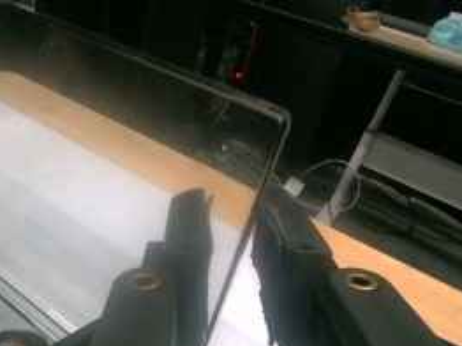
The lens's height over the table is 7.3 inches.
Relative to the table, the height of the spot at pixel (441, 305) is 0.0 inches.
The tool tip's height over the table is 4.9 inches.
